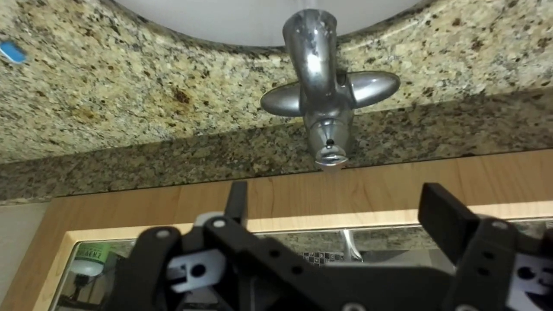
[request] How far does the surface at 67,115 lie from the point of view of this shot in inches?
[reply] 16.8 inches
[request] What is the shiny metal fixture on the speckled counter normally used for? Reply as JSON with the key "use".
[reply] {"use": "turning water on and off"}
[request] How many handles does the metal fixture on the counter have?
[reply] It has two handles.
[request] Depth reading at the tap @ 317,69 in inches?
[reply] 9.7 inches
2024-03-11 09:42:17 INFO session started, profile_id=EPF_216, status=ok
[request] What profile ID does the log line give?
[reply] EPF_216
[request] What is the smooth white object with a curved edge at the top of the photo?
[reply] It is a sink basin.
